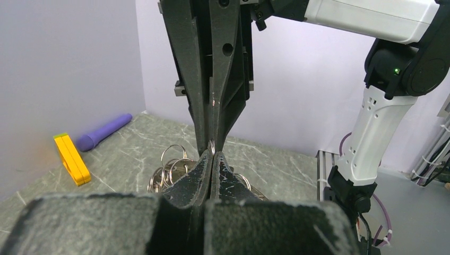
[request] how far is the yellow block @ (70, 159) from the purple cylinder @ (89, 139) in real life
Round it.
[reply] The vector from the purple cylinder @ (89, 139) to the yellow block @ (70, 159) has a length of 12 cm.
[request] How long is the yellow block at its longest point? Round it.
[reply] The physical length of the yellow block comes to roughly 15 cm.
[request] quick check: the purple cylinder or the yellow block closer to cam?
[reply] Depth-wise, of the purple cylinder and the yellow block, the nearer is the yellow block.
